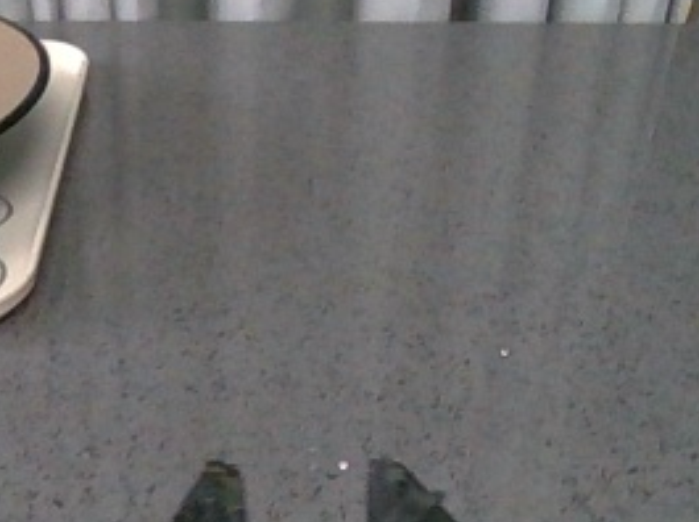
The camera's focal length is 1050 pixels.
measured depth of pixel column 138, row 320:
39.0 cm.
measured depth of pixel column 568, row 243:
46.2 cm.
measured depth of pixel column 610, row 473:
34.3 cm.
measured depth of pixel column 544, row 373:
38.5 cm.
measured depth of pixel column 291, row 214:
46.9 cm.
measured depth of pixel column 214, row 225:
45.4 cm.
